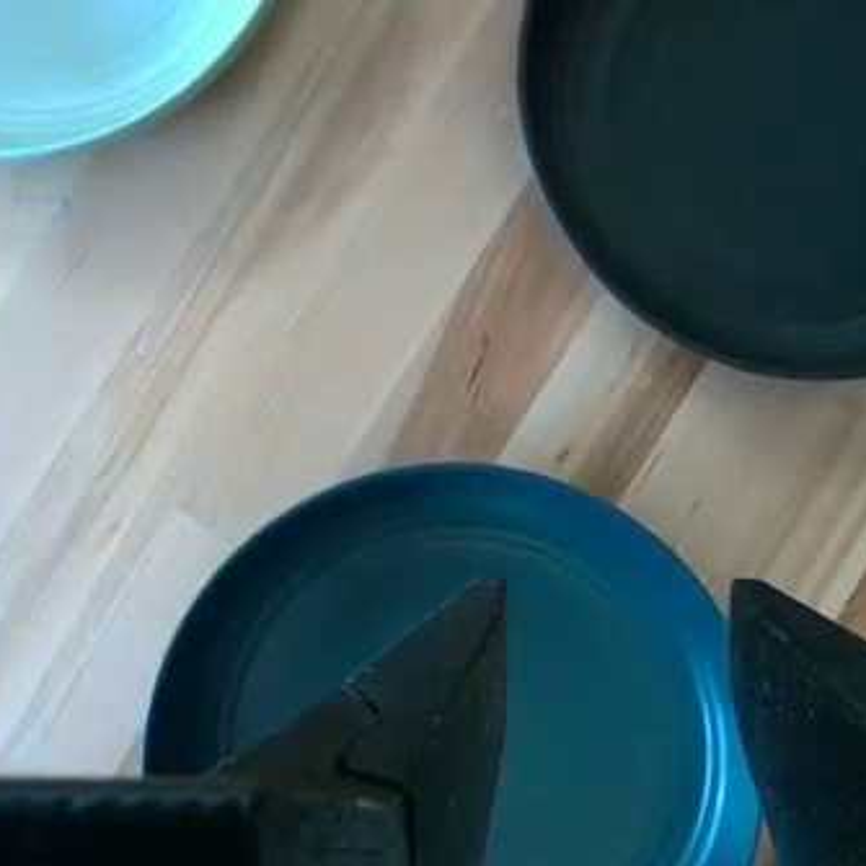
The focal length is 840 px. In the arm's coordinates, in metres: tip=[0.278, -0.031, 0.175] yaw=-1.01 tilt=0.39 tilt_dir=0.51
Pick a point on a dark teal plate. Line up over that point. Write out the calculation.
Dark teal plate: pixel (588, 686)
Going straight down, the gripper lands at: (575, 553)
Gap right in the picture ≈ 0.005 m
Gap up in the picture ≈ -0.045 m
Picture right, in the arm's axes = (cos(yaw), sin(yaw)) = (cos(-1.01), sin(-1.01)) = (0.532, -0.847)
Picture up, in the arm's axes = (-sin(yaw), cos(yaw)) = (0.847, 0.532)
Move = gap right · picture right + gap up · picture up = 0.005 · (0.532, -0.847) + (-0.045) · (0.847, 0.532) = (-0.035, -0.028) m
New position = tip + move = (0.278, -0.031) + (-0.035, -0.028) = (0.243, -0.059) m
Length of the move = √((-0.035)² + (-0.028)²) = 0.045 m
Lined up before moving (within 0.02 m)? 0.045 ≥ 0.02, so no
